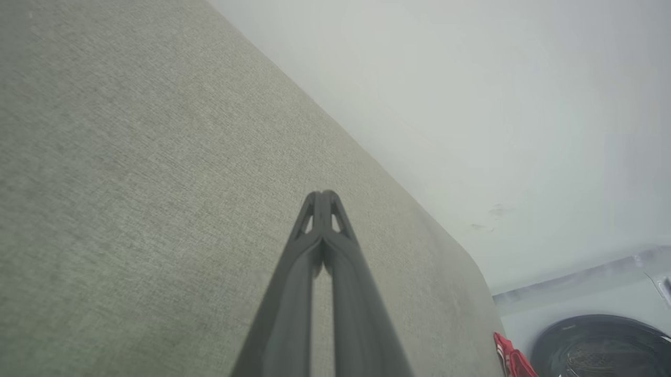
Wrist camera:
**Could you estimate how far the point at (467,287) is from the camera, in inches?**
18.6

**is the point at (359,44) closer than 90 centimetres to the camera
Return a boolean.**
True

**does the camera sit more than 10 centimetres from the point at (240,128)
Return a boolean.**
True

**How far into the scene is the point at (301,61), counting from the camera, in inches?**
23.3

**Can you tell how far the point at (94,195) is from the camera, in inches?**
5.6

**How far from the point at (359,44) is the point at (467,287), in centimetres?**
54.1

